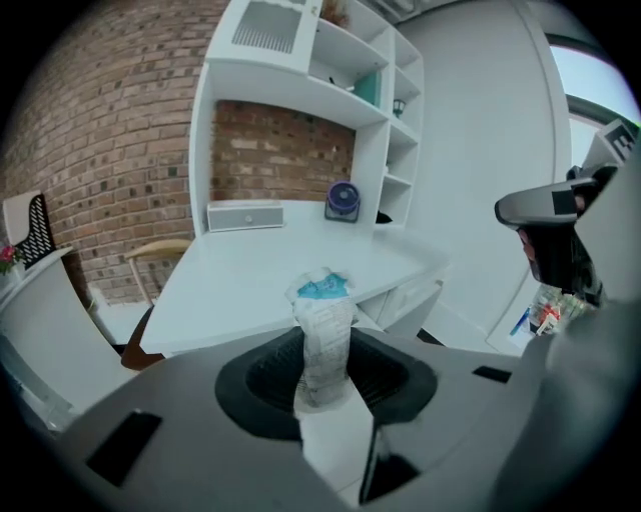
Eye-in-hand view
Does the crumpled wrapper fall at a range of less than 15 cm from the camera? Answer yes or no. Answer: yes
Depth to the spot at pixel (245,230), please. A rough figure will do. Use a full sentence. Answer: In this image, the depth of the spot at pixel (245,230) is roughly 44 cm.
What is the direct line distance between the spot at pixel (336,185) and the spot at pixel (289,322)? A rough figure will do. Use a full sentence. Answer: The real-world distance between the spot at pixel (336,185) and the spot at pixel (289,322) is approximately 66 cm.
